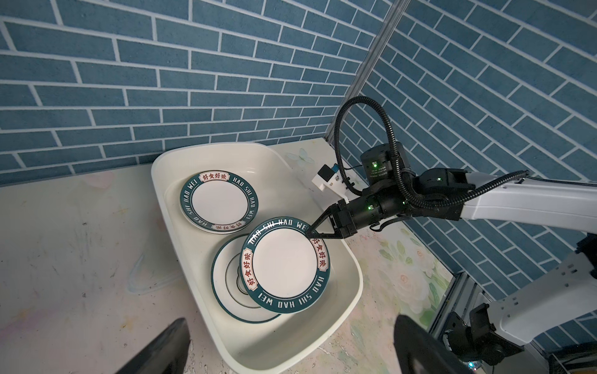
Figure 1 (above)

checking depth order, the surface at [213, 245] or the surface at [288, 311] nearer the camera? surface at [288, 311]
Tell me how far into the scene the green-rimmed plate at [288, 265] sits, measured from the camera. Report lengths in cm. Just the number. 43
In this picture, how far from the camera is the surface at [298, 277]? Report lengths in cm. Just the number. 43
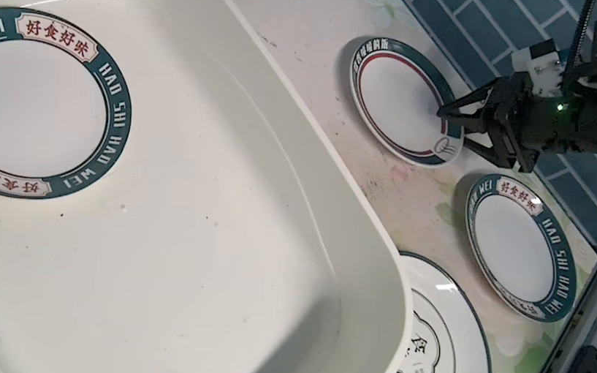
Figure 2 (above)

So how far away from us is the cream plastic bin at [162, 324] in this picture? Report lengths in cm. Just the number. 39
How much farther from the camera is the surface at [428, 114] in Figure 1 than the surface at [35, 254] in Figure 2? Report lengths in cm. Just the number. 35
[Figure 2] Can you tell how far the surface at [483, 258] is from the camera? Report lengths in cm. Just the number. 67
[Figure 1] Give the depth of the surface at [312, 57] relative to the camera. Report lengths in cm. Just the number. 63
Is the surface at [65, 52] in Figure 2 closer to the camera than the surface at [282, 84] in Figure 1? yes
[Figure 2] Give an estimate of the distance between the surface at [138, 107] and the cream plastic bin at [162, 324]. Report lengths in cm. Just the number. 20
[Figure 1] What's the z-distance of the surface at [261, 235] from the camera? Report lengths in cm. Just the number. 44
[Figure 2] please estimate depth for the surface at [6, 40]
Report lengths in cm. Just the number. 39
